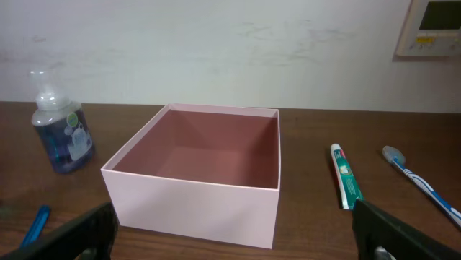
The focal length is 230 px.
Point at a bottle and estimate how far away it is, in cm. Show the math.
Location: (58, 118)
Opposite edges: (35, 70), (80, 166)
Size in the image = sqrt((80 - 35)**2 + (166 - 70)**2) = 106 px
Actual size ~ 16.7 cm
Distance = focal length * actual size / size in the image = 230 * 16.7 / 106 = 36.2 cm
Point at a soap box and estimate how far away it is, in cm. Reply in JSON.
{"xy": [225, 147], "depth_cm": 43.9}
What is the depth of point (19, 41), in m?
0.606
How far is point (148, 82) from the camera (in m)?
0.630
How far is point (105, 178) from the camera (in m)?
0.257
